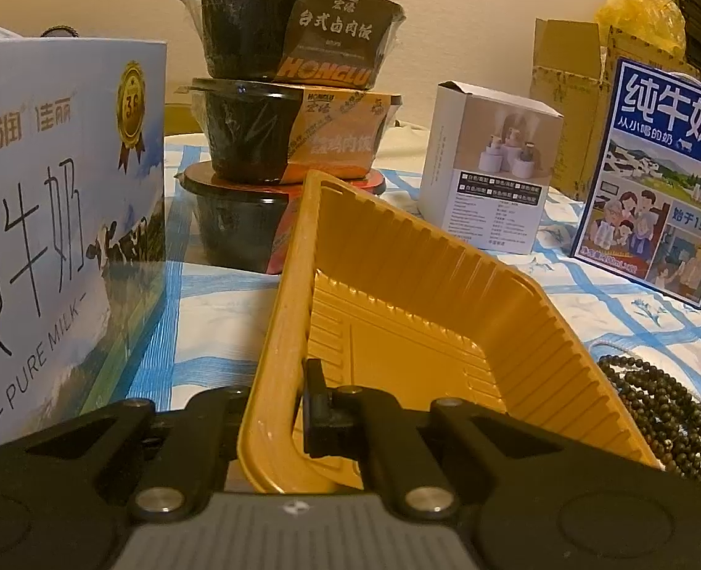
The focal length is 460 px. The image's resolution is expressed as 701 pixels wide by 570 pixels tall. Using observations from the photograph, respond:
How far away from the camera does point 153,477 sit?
0.205 feet

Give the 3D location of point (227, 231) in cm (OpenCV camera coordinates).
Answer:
(-10.4, -4.5, 37.9)

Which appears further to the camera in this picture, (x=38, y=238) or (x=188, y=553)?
(x=38, y=238)

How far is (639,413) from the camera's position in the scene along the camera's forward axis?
29.6 cm

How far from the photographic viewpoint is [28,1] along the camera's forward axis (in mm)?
816

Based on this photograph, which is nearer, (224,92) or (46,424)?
(46,424)

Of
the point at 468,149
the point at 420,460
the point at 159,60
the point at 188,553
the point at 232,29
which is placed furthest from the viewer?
the point at 468,149

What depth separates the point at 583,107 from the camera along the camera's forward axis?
0.869 meters

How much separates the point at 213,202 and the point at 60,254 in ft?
0.726

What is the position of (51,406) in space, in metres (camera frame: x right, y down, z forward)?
(-0.115, 0.050, 0.147)

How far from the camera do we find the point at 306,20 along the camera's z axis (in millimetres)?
310

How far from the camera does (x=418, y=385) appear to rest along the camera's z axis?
10.81 inches

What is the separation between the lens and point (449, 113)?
517 millimetres

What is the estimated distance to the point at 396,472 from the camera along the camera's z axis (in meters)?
0.070

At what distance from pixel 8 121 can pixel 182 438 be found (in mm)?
105

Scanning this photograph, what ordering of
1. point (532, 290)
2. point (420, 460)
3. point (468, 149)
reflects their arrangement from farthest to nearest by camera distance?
1. point (468, 149)
2. point (532, 290)
3. point (420, 460)

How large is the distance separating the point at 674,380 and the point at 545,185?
0.286 m

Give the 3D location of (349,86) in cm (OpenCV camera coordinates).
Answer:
(0.2, -17.3, 37.6)

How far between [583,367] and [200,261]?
32.4 cm

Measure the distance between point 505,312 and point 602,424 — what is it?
148 mm

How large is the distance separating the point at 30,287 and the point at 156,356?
0.164 metres

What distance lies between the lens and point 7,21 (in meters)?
0.822

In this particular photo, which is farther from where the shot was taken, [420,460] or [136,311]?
[136,311]
